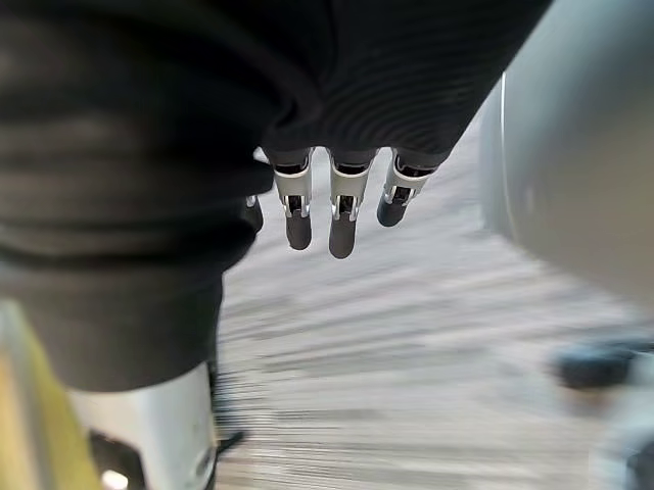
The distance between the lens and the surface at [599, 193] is 161 millimeters.
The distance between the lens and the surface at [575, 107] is 156 millimeters.
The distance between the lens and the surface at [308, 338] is 735 millimeters.
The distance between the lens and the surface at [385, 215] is 173 millimeters.
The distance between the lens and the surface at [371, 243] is 636 millimeters.
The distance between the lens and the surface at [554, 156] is 170 millimeters.
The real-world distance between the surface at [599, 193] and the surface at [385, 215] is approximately 111 millimeters.
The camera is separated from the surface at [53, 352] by 51 millimeters.
